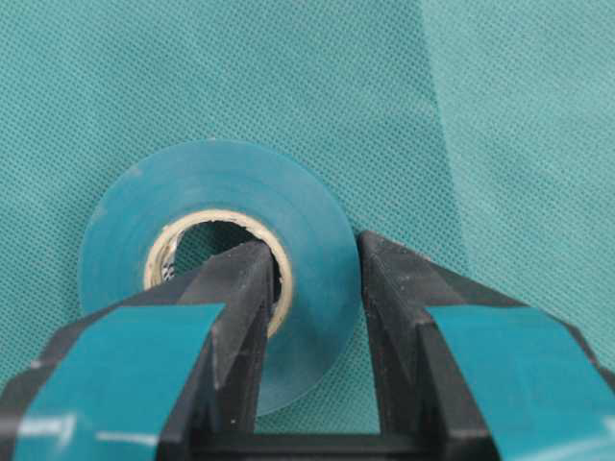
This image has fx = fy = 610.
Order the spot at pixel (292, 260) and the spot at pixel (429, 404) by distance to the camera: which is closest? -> The spot at pixel (429, 404).
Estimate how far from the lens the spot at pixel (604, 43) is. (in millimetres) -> 160 millimeters.
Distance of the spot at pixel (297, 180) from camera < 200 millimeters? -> Yes.
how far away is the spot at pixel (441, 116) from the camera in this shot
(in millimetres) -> 164 millimeters.
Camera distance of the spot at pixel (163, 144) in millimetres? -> 168 millimeters.
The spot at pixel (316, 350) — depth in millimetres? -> 152 millimeters.
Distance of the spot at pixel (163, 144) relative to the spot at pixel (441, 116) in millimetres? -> 76 millimeters.
